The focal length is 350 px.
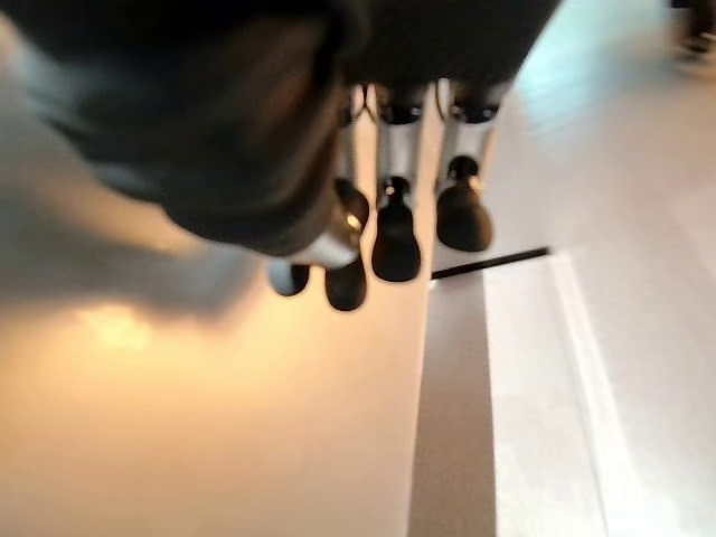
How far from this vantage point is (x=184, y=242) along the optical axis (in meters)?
0.130

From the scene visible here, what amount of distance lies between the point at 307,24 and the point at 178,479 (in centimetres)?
13.0

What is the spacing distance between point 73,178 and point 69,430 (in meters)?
0.074

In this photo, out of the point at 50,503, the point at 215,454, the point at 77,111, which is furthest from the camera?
the point at 215,454

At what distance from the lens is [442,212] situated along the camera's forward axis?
14.6 cm

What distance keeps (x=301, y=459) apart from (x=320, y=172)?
0.438ft

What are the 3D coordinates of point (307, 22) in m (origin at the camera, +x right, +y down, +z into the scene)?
(-0.004, -0.034, 0.045)

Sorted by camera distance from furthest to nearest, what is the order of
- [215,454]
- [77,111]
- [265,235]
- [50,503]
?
[215,454], [50,503], [265,235], [77,111]

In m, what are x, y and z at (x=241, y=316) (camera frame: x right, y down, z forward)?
(-0.041, 0.012, 0.144)

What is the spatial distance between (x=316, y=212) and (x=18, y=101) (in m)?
0.097

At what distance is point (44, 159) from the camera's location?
0.104m

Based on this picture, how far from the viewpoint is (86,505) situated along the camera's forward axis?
3.79 inches

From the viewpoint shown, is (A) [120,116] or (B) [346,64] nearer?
(A) [120,116]

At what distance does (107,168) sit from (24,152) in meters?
0.084

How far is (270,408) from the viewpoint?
0.483ft

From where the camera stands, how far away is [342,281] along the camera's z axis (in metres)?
0.138

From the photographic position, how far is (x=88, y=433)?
0.101 metres

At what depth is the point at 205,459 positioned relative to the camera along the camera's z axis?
0.407 feet

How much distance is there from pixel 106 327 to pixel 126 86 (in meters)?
0.094

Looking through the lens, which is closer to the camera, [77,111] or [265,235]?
[77,111]

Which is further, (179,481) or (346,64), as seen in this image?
(179,481)

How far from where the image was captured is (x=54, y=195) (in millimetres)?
106

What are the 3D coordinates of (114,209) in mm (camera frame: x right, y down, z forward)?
(-74, -25, 116)
